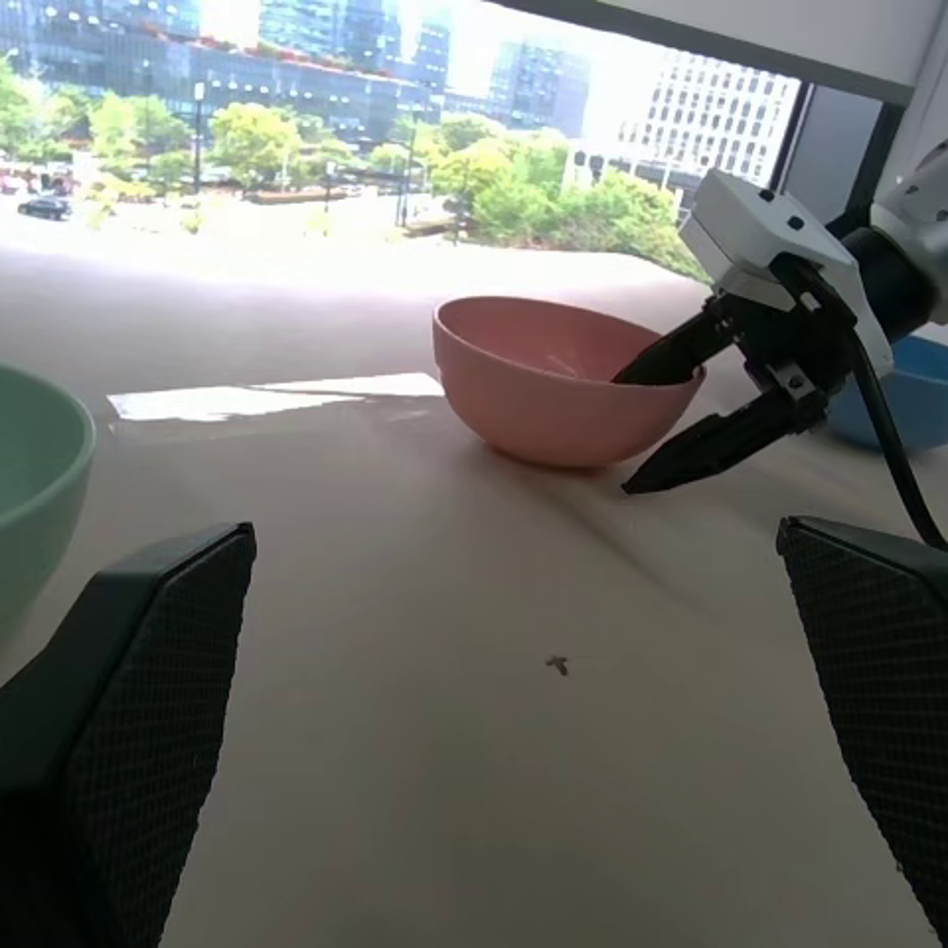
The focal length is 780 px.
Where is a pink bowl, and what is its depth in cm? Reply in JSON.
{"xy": [540, 374], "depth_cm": 29.4}
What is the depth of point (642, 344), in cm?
38.0
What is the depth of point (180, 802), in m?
0.076
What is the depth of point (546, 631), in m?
0.254
